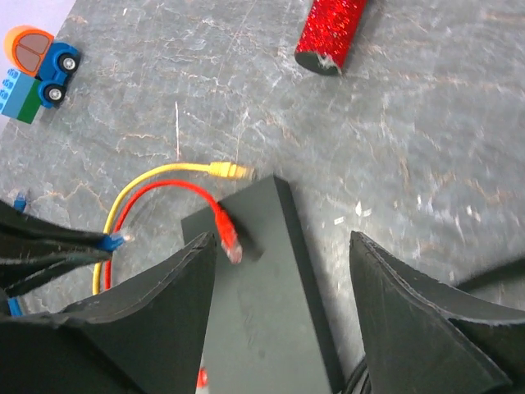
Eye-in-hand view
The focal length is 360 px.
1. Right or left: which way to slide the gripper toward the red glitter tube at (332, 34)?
I'd say right.
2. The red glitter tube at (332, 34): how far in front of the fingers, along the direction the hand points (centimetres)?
About 18.1 centimetres, forward only.
